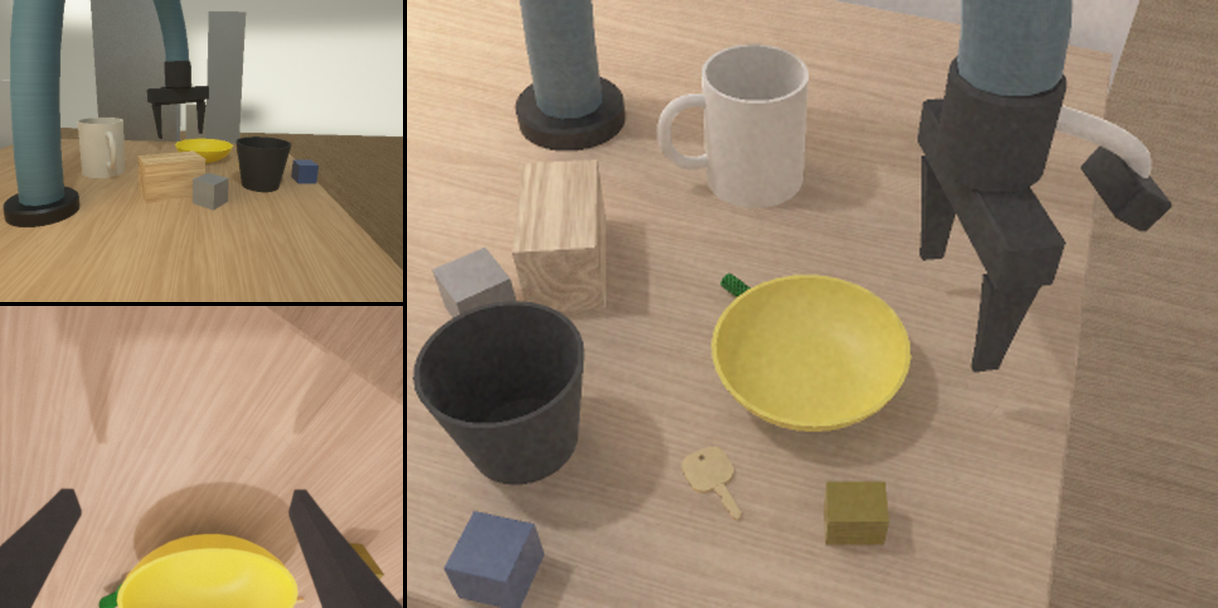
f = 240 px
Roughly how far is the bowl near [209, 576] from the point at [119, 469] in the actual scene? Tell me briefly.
Estimated: 12.3 cm.
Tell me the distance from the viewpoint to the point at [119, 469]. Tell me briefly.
Around 14.6 cm.
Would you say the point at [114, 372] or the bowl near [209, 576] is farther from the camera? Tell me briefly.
The bowl near [209, 576], by depth.
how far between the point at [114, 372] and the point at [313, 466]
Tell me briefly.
My estimate is 12.6 cm.
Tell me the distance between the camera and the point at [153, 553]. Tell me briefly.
It's roughly 14.8 cm from the lens.
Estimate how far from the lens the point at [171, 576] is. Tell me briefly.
Maybe 20.1 cm.
